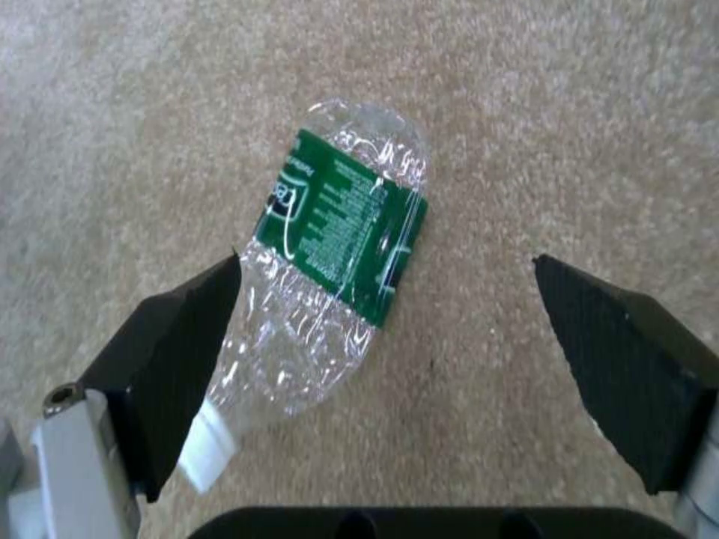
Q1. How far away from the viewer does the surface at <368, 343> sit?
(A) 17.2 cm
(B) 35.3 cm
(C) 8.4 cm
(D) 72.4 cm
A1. (A) 17.2 cm

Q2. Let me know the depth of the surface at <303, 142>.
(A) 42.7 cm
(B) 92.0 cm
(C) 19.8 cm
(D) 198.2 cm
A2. (C) 19.8 cm

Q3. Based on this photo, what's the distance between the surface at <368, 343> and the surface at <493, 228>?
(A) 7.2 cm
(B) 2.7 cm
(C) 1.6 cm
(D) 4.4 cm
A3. (A) 7.2 cm

